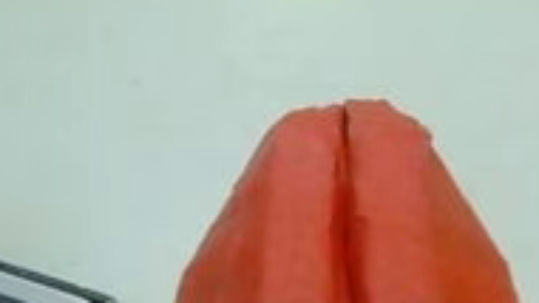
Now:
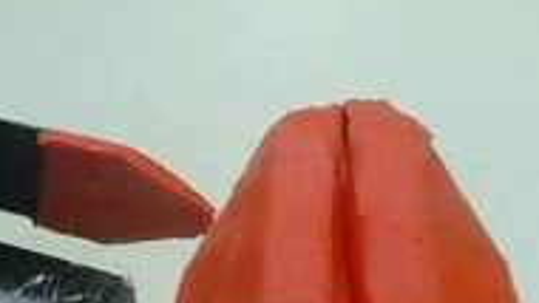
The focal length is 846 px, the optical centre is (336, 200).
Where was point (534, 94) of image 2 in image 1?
[532, 91]
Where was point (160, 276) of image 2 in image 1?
[150, 271]
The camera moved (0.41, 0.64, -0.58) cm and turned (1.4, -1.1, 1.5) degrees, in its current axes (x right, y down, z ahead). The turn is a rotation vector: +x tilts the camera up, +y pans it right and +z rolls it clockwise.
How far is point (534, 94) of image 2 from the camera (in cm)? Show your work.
Match in image 1: (532, 91)
Lens distortion: small
Corrected for the turn = (532, 91) rotated by (-1.4, 1.1, -1.5) degrees = (546, 106)
Shift in x = 546 - 534 = 12 px
Pixels from centre = 546 - 336 = 210 px
Depth = (focal length · move right - pixels from centre · move ahead) / shift = (846 · 0.41 - 210 · (-0.58)) / 12 = (346.86 - (-121.8)) / 12 = 468.66 / 12 = 39.1 cm
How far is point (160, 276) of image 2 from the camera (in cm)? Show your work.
Match in image 1: (150, 271)
Lens distortion: small
Corrected for the turn = (150, 271) rotated by (-1.4, 1.1, -1.5) degrees = (169, 296)
Shift in y = 296 - 276 = 20 px
Pixels from centre = 296 - 200 = 96 px
Depth = (focal length · move down - pixels from centre · move ahead) / shift = (846 · 0.64 - 96 · (-0.58)) / 20 = (541.44 - (-55.68)) / 20 = 597.12 / 20 = 29.9 cm
